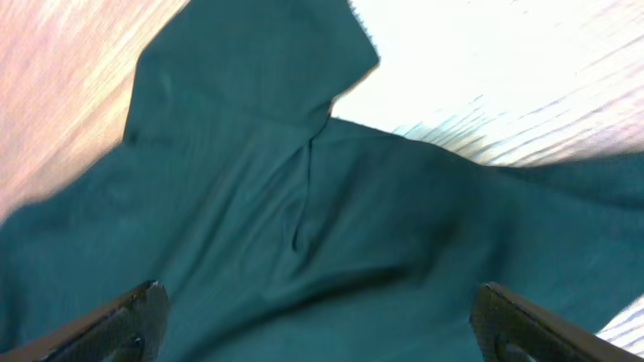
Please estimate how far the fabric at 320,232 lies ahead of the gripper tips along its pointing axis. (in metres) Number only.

0.148

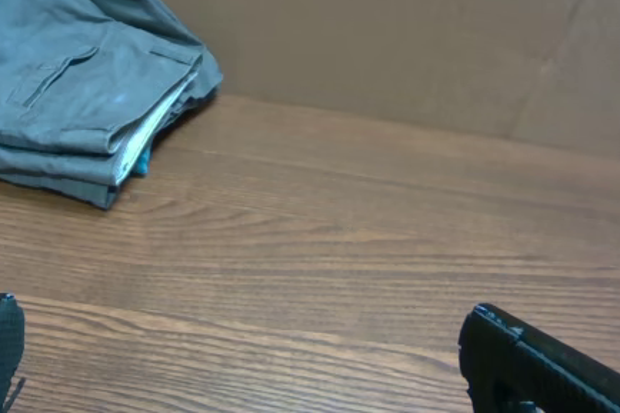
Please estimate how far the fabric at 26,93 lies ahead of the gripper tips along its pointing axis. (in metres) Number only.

0.311

